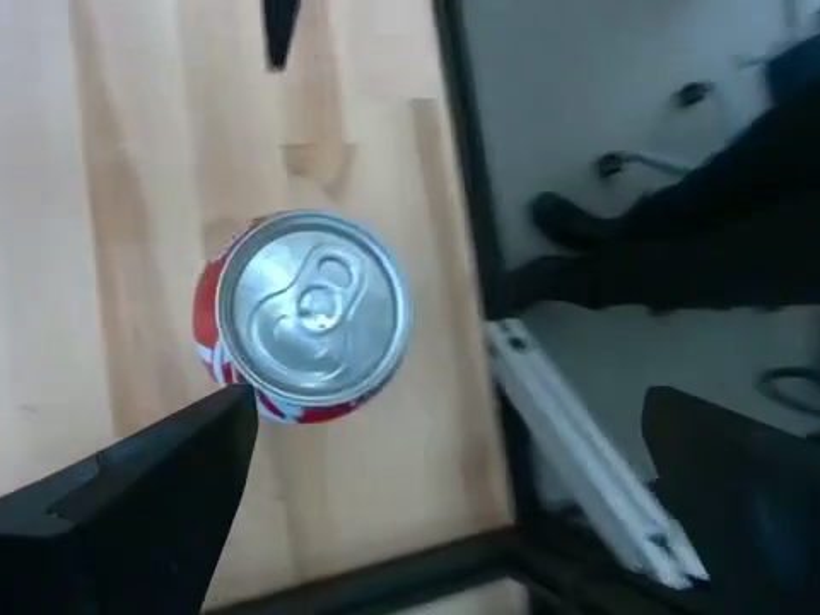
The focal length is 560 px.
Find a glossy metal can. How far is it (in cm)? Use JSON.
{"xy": [303, 304], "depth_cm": 14.9}
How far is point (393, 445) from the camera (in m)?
0.280
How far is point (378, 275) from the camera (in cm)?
15.7
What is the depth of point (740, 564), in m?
0.081
